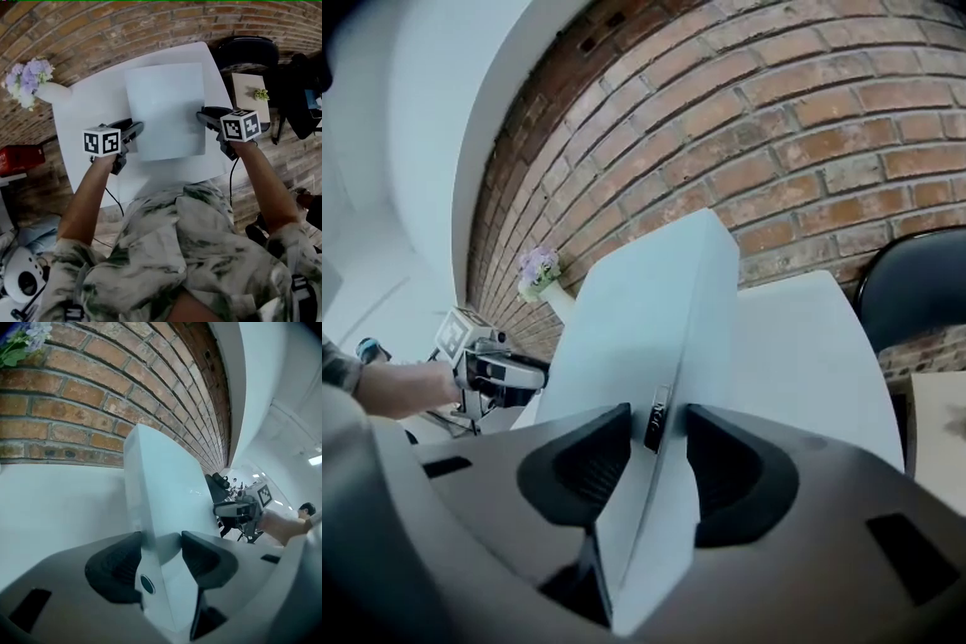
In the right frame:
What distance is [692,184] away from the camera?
30.1 centimetres

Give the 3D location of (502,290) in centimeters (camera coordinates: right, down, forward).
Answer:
(-85.2, -17.7, 100.4)

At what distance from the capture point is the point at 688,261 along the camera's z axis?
0.446ft

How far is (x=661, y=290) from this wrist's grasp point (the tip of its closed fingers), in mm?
82

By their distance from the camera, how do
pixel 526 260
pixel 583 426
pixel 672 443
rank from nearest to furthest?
pixel 583 426 < pixel 672 443 < pixel 526 260

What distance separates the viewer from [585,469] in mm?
72

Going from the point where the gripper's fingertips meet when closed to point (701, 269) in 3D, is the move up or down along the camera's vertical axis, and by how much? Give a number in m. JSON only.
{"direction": "up", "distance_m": 0.087}

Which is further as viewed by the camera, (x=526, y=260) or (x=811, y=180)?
(x=526, y=260)

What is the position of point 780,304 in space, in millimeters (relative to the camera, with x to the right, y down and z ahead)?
(244, -29, 292)

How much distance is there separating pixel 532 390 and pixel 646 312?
24.0cm

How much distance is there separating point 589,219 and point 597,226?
32 millimetres

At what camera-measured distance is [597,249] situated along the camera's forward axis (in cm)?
50.4

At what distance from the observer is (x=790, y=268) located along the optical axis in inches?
12.39

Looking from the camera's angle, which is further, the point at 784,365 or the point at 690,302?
the point at 784,365

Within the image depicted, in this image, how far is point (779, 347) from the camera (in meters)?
0.24

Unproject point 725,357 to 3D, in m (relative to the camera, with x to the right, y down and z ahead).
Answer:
(0.061, 0.028, 0.135)

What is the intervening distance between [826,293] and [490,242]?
46.77 inches

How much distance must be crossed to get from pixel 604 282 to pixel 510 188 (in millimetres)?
620

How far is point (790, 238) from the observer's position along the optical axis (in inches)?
11.04

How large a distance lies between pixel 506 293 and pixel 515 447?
4.046ft

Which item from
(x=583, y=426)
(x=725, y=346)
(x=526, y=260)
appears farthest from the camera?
(x=526, y=260)

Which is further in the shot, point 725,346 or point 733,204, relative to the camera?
point 733,204

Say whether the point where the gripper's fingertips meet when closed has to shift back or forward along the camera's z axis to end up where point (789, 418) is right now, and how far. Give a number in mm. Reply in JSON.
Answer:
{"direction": "forward", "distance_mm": 55}

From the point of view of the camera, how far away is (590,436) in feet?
0.25

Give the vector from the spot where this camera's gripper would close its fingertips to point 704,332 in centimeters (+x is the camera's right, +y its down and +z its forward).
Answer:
(3.9, -4.1, 1.6)

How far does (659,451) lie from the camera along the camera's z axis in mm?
105

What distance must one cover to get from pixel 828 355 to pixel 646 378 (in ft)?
0.77
